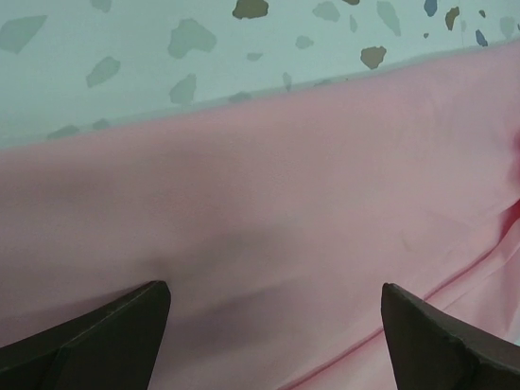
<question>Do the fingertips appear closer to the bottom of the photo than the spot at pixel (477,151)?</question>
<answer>Yep</answer>
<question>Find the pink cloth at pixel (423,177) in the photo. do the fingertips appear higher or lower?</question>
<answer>Lower</answer>
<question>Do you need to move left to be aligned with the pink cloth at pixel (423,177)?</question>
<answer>Nope</answer>
